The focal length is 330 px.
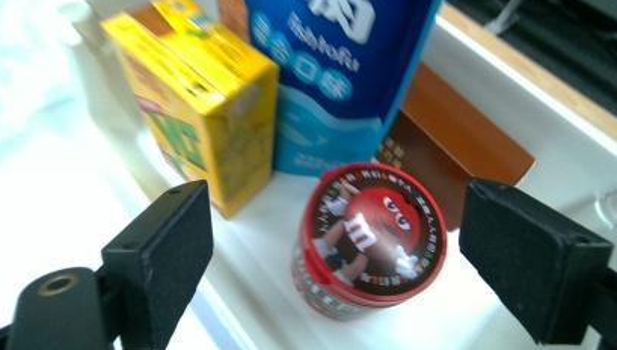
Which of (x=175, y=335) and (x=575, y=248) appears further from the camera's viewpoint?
(x=175, y=335)

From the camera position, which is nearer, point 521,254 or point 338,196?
point 521,254

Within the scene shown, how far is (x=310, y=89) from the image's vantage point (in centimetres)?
15.6

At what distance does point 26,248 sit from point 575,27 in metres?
2.147

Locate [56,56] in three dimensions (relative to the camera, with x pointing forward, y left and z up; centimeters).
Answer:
(19.2, 14.9, 7.0)

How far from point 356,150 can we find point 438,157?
0.055 metres

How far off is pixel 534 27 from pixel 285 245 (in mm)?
1861

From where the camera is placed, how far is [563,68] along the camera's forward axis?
1408mm

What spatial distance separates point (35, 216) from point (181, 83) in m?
0.153

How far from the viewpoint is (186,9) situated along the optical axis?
5.67 inches

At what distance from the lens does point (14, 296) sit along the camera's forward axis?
0.178m

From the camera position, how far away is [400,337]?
197 mm

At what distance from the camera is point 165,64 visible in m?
0.129

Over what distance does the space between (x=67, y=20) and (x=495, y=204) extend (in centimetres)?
21.6

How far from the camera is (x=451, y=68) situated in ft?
0.729

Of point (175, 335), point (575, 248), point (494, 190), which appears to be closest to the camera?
point (575, 248)

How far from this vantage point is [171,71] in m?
0.128

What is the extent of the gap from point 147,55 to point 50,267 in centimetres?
14.4

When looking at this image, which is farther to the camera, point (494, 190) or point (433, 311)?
point (433, 311)

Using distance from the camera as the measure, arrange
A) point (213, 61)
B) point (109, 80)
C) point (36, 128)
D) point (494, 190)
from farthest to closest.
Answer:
point (36, 128)
point (109, 80)
point (213, 61)
point (494, 190)

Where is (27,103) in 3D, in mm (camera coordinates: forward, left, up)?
(201, 174, 44)

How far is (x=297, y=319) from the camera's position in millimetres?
193

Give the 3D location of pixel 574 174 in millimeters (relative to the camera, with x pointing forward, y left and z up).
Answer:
(201, -164, 0)
